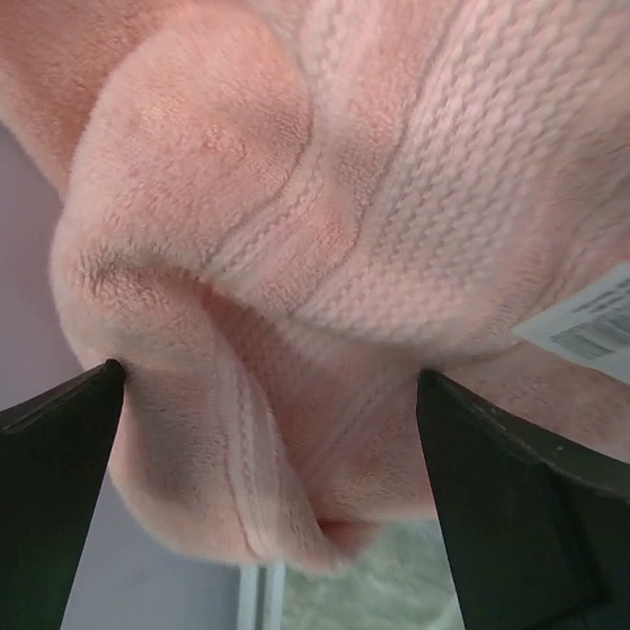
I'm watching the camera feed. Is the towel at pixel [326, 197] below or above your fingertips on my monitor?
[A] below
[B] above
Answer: B
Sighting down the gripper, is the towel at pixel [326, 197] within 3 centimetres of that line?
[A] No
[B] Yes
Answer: A
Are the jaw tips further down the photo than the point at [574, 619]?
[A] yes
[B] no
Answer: B
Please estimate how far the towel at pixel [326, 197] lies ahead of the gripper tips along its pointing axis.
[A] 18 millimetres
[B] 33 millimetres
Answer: A
